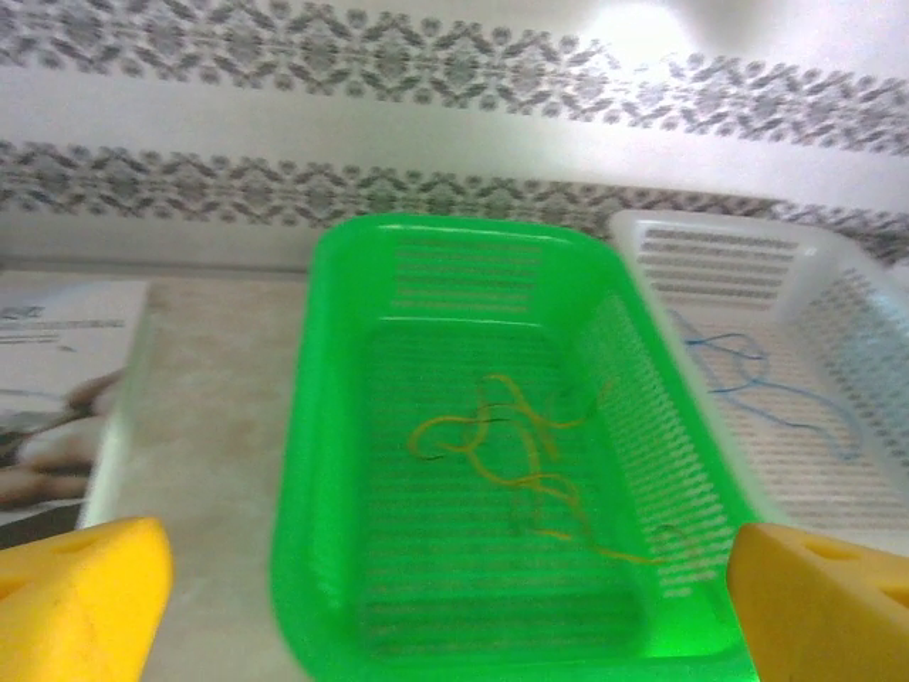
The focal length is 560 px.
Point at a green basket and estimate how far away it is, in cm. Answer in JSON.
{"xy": [418, 569], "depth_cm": 35.6}
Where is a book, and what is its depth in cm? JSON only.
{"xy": [67, 334], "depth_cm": 41.0}
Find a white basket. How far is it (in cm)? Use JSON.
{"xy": [797, 287], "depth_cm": 56.3}
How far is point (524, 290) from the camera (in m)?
0.527
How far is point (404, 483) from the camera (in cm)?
39.8
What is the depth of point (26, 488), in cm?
32.1
